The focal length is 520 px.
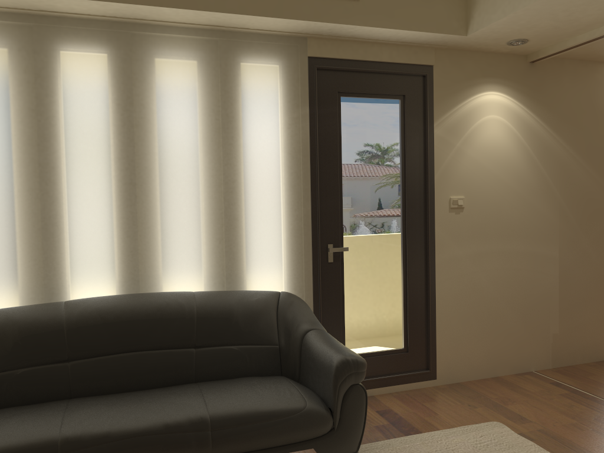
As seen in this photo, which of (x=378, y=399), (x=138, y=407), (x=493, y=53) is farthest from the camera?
(x=493, y=53)

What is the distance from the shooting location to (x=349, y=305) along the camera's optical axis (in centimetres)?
388

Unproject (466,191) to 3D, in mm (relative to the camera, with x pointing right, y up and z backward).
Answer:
(1288, 275, -4103)

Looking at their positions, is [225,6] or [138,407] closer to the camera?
[138,407]

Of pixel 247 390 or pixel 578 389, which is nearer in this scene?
pixel 247 390

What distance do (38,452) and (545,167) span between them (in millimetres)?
4059

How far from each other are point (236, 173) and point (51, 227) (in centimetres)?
118

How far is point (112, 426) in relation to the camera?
7.78ft

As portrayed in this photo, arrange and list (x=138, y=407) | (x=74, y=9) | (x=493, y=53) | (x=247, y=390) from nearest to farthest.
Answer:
(x=138, y=407) → (x=247, y=390) → (x=74, y=9) → (x=493, y=53)

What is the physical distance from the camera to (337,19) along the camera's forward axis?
11.1 feet

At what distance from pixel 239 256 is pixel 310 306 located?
63 cm

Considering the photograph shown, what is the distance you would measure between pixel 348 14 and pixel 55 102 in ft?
6.27

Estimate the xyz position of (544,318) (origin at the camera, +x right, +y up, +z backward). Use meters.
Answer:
(2.04, -0.77, -4.39)

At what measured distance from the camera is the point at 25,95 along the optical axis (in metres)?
3.08

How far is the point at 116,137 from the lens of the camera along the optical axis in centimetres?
325

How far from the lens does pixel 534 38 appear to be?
3795 mm

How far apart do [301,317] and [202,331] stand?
0.63m

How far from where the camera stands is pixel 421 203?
4.00 m

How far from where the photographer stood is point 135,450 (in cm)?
233

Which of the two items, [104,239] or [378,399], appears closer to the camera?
[104,239]

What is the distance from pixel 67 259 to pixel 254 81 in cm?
165

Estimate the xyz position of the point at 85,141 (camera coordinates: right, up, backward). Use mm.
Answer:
(-1321, 517, -3195)

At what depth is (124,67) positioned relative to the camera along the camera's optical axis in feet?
10.7
